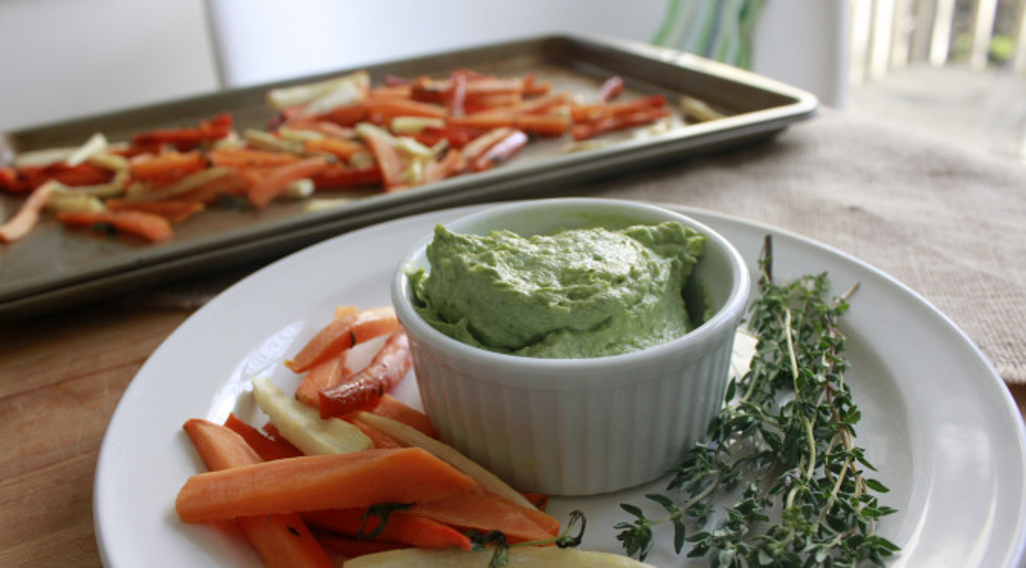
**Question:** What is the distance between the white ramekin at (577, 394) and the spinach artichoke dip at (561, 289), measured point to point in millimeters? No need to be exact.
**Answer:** The 3D distance between the white ramekin at (577, 394) and the spinach artichoke dip at (561, 289) comes to 29 millimetres.

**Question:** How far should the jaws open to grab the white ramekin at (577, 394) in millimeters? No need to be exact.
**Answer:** A gripper closing on the white ramekin at (577, 394) needs an opening of about 80 millimetres.

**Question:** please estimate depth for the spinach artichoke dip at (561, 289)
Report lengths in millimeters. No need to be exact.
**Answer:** The depth of the spinach artichoke dip at (561, 289) is 295 millimetres.

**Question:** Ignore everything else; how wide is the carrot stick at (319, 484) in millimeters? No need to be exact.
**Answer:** Width-wise, the carrot stick at (319, 484) comes in at 12 millimetres.

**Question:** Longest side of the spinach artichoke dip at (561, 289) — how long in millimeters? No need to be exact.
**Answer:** The real-world length of the spinach artichoke dip at (561, 289) comes to approximately 70 millimetres.

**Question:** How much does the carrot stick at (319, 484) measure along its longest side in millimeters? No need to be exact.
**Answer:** Physically, the carrot stick at (319, 484) is about 70 millimetres in length.

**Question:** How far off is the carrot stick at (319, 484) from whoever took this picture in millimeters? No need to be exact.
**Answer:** Measured from the camera, the carrot stick at (319, 484) is 276 millimetres away.

